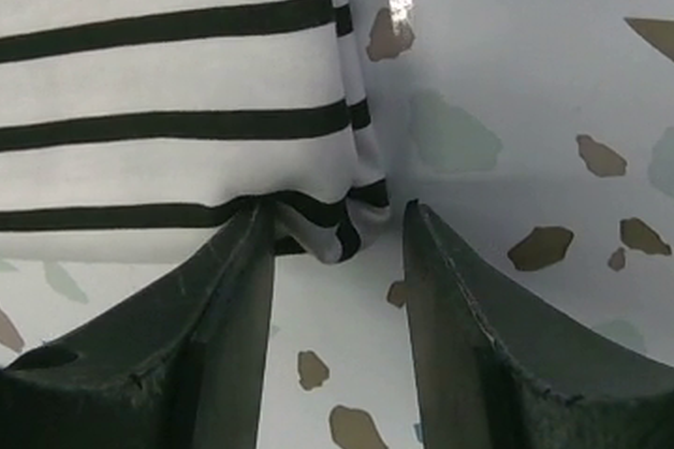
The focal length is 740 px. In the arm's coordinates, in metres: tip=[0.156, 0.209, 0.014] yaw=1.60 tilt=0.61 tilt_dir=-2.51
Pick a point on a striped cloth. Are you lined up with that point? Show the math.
Striped cloth: at (40, 12)
Where the gripper would land if it went straight down: (337, 223)
Error right in the picture: about -0.060 m
Error up in the picture: about 0.041 m
Picture right, in the arm's axes = (cos(yaw), sin(yaw)) = (cos(1.60), sin(1.60)) = (-0.029, 1.000)
Picture up, in the arm's axes = (-sin(yaw), cos(yaw)) = (-1.000, -0.029)
Move = error right * picture right + error up * picture up = -0.060 * (-0.029, 1.000) + 0.041 * (-1.000, -0.029) = (-0.039, -0.061) m
Target = tip + move = (0.156, 0.209) + (-0.039, -0.061) = (0.117, 0.148) m
Distance to move = sqrt((-0.039)^2 + (-0.061)^2) = 0.072 m
Lined up (within 0.02 m)? 0.072 >= 0.02, so no
